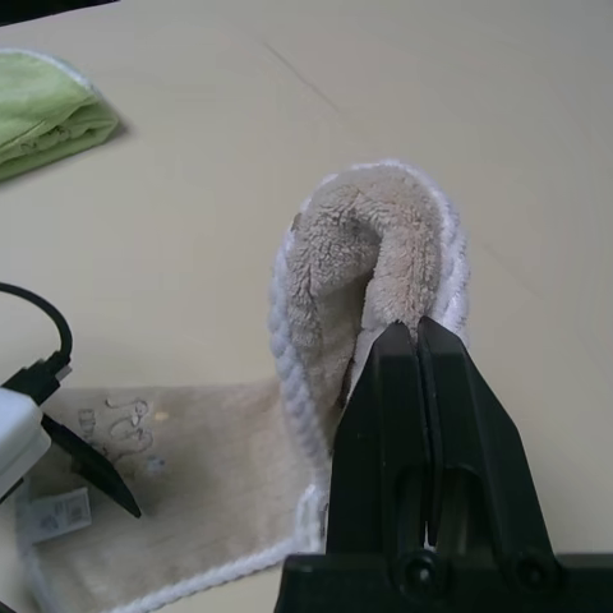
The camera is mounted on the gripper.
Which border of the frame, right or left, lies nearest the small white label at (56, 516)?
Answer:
left
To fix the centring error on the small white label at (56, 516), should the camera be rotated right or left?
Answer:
left
